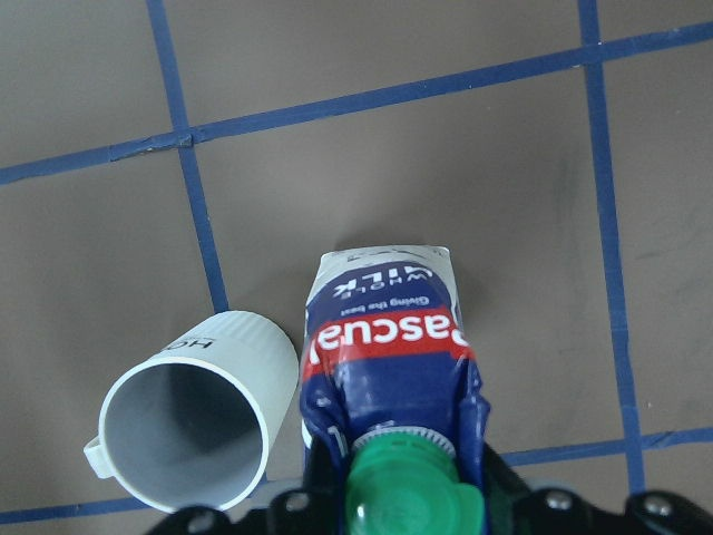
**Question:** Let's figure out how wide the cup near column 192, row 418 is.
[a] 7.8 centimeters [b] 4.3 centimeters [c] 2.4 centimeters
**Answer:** a

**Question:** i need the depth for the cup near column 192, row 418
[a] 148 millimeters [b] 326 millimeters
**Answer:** b

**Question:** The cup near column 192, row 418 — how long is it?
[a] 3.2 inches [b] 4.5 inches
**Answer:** b

